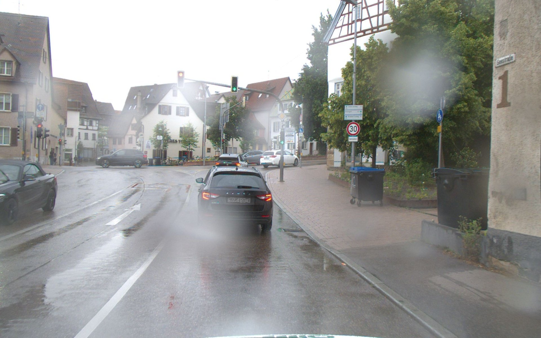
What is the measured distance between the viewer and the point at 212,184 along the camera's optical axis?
976cm

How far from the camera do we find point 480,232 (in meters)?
7.06

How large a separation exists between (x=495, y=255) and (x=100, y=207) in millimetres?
11849

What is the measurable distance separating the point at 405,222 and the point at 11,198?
953 cm

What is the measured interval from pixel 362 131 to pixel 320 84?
34.4 meters

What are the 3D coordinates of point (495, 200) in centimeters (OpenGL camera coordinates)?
(328, -48, -677)

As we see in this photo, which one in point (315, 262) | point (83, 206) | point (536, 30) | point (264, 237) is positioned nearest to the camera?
point (536, 30)

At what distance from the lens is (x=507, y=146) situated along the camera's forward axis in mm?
6584

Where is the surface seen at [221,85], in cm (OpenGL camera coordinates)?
(-328, 473, -2807)

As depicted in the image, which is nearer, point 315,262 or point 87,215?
point 315,262

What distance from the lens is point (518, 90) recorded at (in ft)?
21.0

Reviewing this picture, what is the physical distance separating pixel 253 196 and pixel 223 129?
39415 millimetres

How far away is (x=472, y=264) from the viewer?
6896mm

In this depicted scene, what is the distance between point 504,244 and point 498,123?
1.69 meters

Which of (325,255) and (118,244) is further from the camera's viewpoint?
(118,244)

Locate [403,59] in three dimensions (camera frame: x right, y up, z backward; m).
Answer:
(4.71, 3.74, -16.67)

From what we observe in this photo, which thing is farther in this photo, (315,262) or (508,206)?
(315,262)

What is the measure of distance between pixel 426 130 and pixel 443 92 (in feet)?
4.65

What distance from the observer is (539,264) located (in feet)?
19.5

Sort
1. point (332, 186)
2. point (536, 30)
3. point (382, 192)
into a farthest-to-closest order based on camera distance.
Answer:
point (332, 186) → point (382, 192) → point (536, 30)

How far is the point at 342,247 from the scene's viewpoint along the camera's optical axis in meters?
8.84

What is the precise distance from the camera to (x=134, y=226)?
10.8 meters

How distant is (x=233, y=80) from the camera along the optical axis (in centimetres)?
2785
